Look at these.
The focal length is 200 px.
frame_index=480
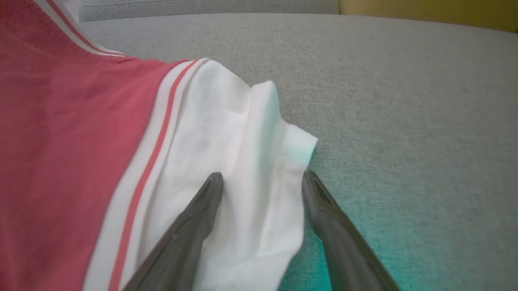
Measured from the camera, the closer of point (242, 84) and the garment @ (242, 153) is the garment @ (242, 153).
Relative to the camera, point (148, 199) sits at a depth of 89 mm.
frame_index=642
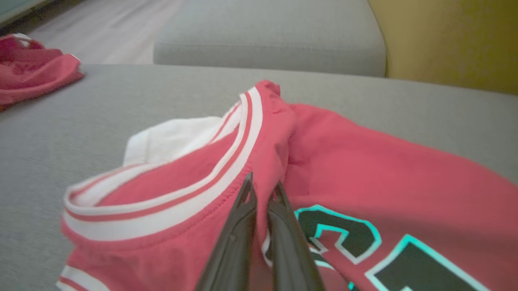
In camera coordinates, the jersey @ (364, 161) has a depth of 161 mm.
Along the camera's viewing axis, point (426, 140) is 194 mm out.
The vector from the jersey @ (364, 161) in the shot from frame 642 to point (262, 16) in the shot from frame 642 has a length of 443 mm.
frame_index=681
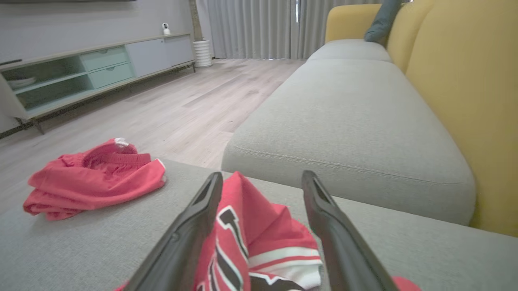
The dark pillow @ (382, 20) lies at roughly 1661 mm from the camera.
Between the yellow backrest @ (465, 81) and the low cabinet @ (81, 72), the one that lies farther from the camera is the low cabinet.
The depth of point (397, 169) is 380 mm.
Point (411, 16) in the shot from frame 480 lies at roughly 321 mm from the camera.
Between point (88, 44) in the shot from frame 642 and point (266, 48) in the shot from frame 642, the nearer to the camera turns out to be point (266, 48) in the shot from frame 642.
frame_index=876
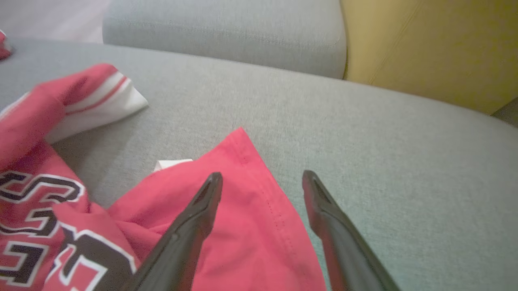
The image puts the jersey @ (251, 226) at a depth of 138 mm.
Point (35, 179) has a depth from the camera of 127 mm.
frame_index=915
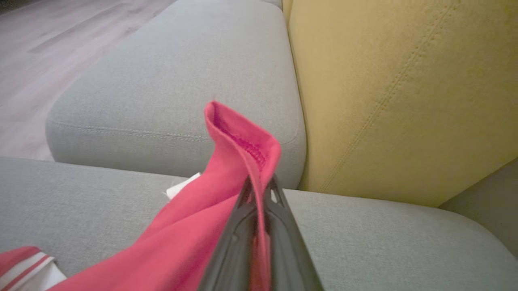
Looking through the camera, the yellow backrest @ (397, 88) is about 248 mm away.
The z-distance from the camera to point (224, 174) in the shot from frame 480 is 100 mm.
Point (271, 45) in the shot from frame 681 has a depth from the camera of 3329 mm.
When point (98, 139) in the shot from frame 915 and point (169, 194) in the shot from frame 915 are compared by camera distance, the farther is point (98, 139) in the shot from frame 915.
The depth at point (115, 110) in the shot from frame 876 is 191 mm.
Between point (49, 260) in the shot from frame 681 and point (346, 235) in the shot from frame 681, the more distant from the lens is point (49, 260) in the shot from frame 681.
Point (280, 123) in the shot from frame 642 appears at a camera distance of 131 mm.
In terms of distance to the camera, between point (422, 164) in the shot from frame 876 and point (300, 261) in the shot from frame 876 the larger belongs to point (422, 164) in the shot from frame 876.
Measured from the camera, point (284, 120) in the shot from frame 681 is 534 mm away.
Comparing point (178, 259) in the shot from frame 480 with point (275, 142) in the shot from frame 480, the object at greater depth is point (275, 142) in the shot from frame 480.
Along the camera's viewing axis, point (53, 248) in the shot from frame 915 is 193 mm out.
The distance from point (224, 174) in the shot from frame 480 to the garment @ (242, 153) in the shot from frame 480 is 14 mm.
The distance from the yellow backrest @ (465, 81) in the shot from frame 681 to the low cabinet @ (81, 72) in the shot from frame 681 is 2396 mm.
